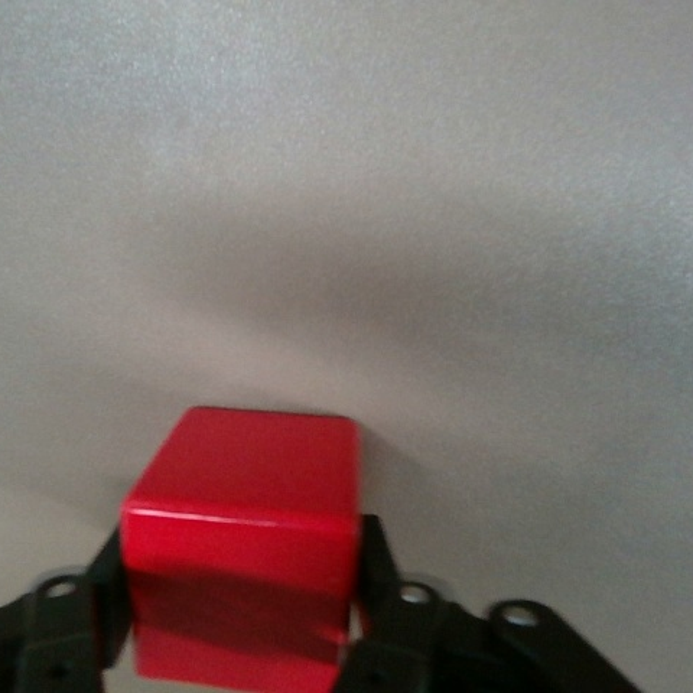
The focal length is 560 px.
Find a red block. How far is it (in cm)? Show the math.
Position in the image: (241, 513)
Edges: (124, 541), (355, 558)
Span in pixels = sqrt((355 - 124)^2 + (558 - 541)^2) = 232 px
True span: about 4.9 cm
Depth = focal length * true span / span in pixels = 560 * 4.9 / 232 = 11.8 cm
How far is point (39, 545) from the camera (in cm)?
18.5
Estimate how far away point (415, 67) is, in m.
0.127
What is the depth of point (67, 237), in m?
0.151
